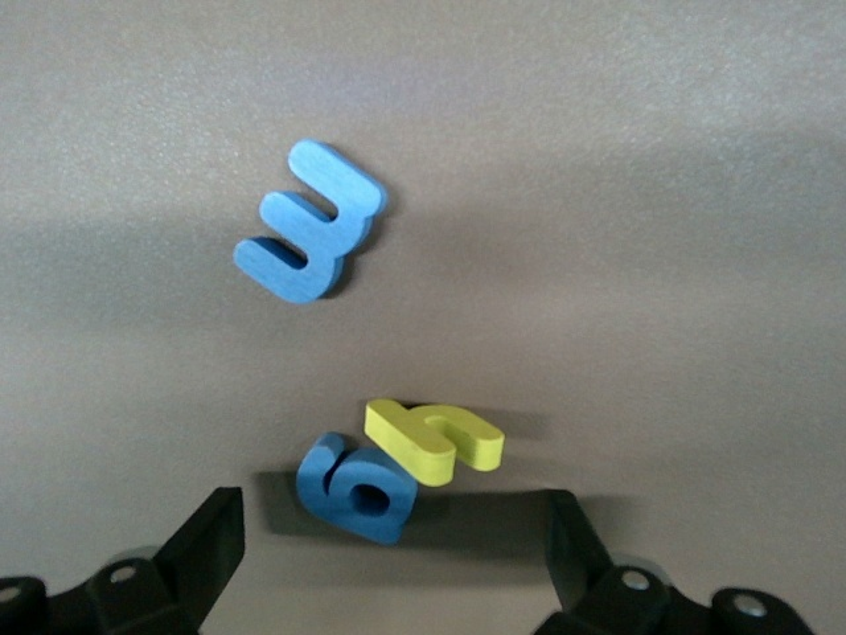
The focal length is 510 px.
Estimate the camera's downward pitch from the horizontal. 73°
